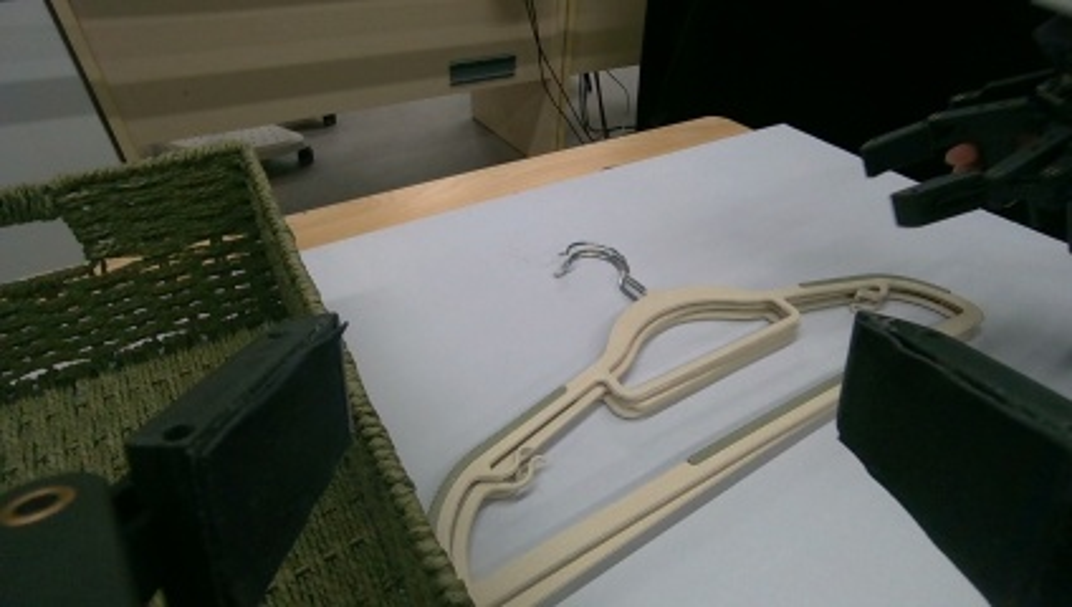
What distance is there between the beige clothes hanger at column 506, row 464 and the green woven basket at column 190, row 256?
approx. 21.8 cm
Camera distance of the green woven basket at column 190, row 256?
approx. 31.7 cm
